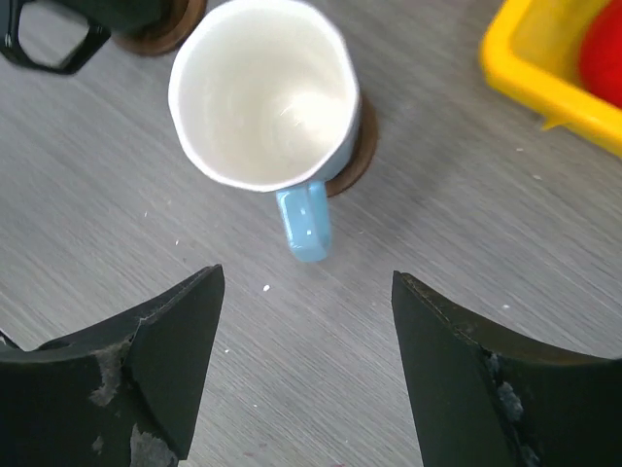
Query: What's the range from the camera to the white-and-blue mug at 262,92 in millimeters? Answer in JSON.
Result: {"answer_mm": 195}
Query: What distance separates the surface at 278,420 from the camera in millimeters? Answer in JSON.
Result: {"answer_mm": 300}
Query: 130 millimetres: is the surface at 147,71 farther than that from the camera? Answer in JSON.
Result: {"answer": true}
Query: Which is nearer to us in this shot, the surface at 129,47 or the surface at 579,22? Answer in JSON.
Result: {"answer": "surface at 579,22"}
Query: Let me know the depth of the surface at 447,231. In millimeters, please. Answer in JSON.
Result: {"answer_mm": 266}
Query: In the actual world, the white-and-blue mug at 262,92 is how far from the surface at 579,22 in millimeters? Answer in JSON.
Result: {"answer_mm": 208}
Query: Depth of the surface at 602,163 minus depth of the surface at 463,320 in millimeters? Answer in JSON.
Result: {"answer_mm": 153}
